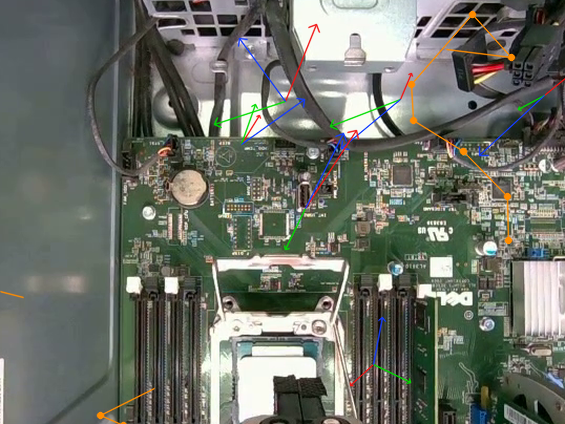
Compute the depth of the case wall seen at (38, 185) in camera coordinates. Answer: The case wall seen at (38, 185) is at a depth of 15.6 centimeters.
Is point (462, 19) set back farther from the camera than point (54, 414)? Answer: yes
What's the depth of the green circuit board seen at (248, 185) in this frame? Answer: The picture puts the green circuit board seen at (248, 185) at a depth of 24.1 centimeters.
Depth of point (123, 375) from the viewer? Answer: The scene depth at point (123, 375) is 22.9 centimeters.
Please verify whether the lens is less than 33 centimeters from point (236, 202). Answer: yes
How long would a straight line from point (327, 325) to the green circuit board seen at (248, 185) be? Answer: Going straight from point (327, 325) to the green circuit board seen at (248, 185) covers 9.1 centimeters.
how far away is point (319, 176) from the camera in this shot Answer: Point (319, 176) sits 24.3 centimeters from the camera.
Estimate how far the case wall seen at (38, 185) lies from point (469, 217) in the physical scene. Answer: A straight line from point (469, 217) to the case wall seen at (38, 185) would be 22.1 centimeters long.
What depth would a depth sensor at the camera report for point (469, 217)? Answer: Point (469, 217) lies at roughly 24.4 centimeters from the camera.
